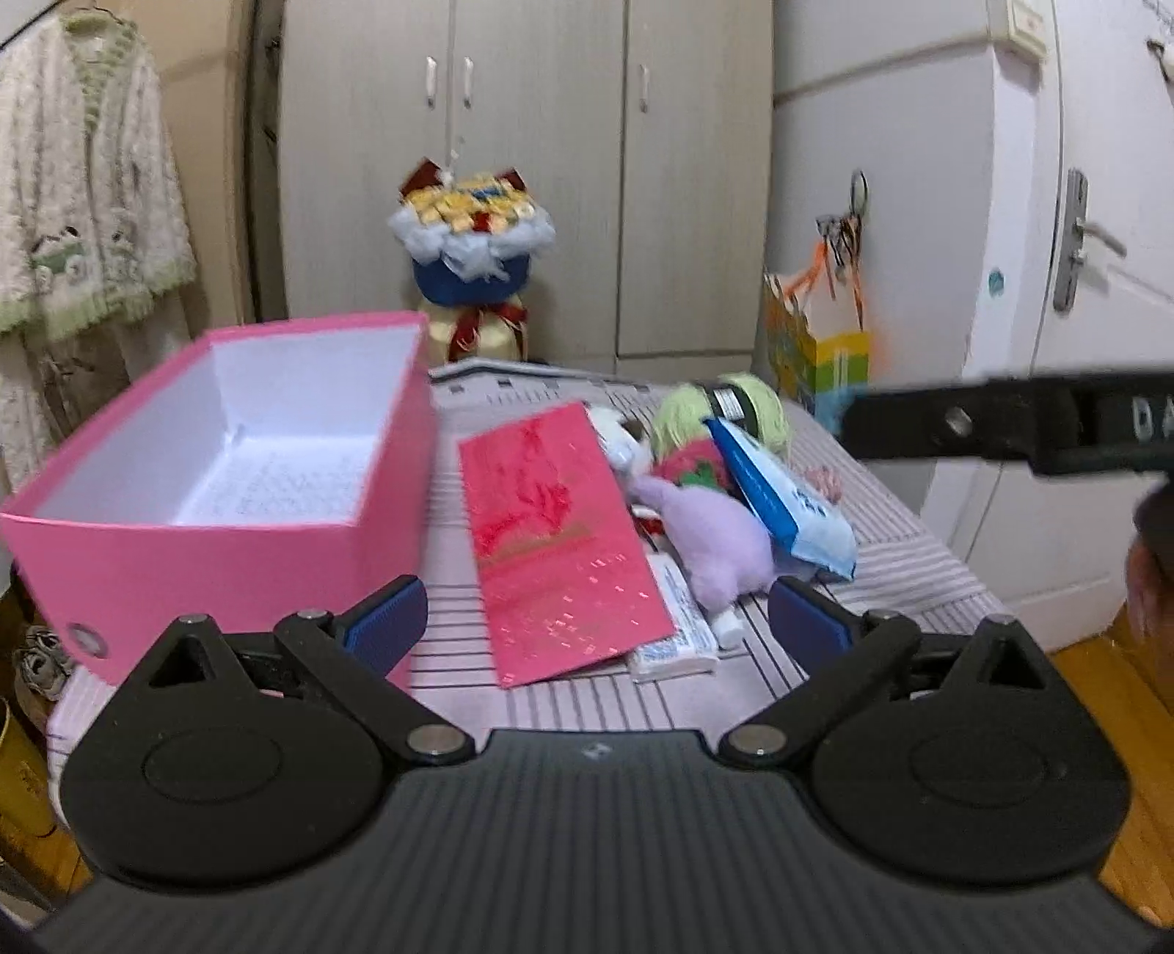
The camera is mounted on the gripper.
[request] To blur out the part of the open pink box @ [221, 558] for privacy, which half of the image can stay sharp, left or right?
[reply] right
[request] In this frame rotated by 180 degrees, is the flat white pack @ [682, 635] to the left or right of the flower bouquet @ [470, 228]?
[reply] left
[request] Is the coloured gift bag @ [815, 353] closer to the image's right edge than to its left edge?
[reply] yes
[request] If the camera moved only as far as the purple plush @ [712, 536] is away, would it still fall short of the flower bouquet @ [470, 228]?
[reply] yes
[request] If this picture were rotated 90 degrees clockwise, which of the flat white pack @ [682, 635] or the flower bouquet @ [470, 228] would be further left?
[reply] the flat white pack
